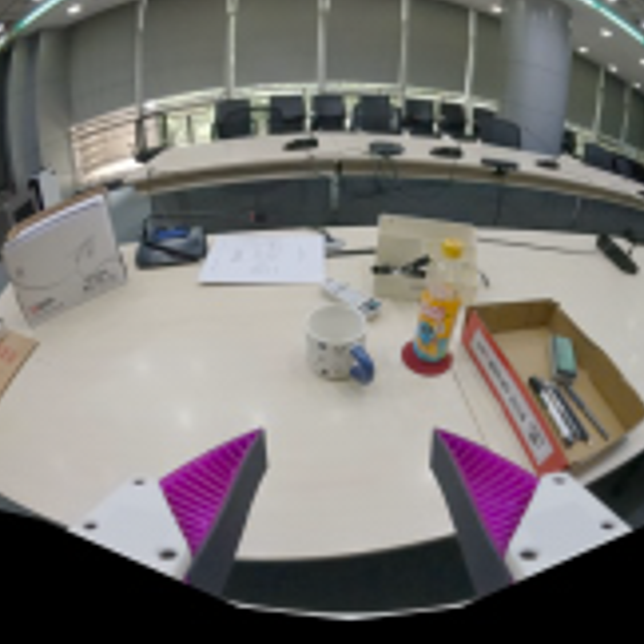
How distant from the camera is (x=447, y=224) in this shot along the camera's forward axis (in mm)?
741

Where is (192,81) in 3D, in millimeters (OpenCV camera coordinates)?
(-1953, -3397, 3835)

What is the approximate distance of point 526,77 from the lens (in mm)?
2861

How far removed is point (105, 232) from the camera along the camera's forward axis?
676 millimetres

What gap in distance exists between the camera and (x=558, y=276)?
2.590ft

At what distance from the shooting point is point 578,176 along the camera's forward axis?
194.3 centimetres

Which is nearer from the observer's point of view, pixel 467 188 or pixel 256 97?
pixel 467 188

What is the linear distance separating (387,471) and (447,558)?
0.903m

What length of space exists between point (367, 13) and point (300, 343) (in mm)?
5688

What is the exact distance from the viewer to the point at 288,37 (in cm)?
375.7

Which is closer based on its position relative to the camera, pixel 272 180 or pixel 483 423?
pixel 483 423

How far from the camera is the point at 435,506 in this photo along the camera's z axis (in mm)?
371

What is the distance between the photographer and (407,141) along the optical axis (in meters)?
2.280

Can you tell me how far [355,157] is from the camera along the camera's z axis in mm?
1779

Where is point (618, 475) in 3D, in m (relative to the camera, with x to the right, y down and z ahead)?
(1.285, 0.716, 0.977)

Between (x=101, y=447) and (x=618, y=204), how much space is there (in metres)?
3.471

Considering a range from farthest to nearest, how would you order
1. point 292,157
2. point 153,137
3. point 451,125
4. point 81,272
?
point 451,125 → point 153,137 → point 292,157 → point 81,272

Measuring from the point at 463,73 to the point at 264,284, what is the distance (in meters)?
6.230

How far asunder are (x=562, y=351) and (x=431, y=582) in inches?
36.13

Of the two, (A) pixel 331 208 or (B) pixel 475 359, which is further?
(A) pixel 331 208

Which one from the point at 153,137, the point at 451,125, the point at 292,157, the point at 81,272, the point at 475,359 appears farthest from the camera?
the point at 451,125

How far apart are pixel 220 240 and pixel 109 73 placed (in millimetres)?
5011

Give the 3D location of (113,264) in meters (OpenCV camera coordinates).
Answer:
(-0.515, -0.133, 0.730)
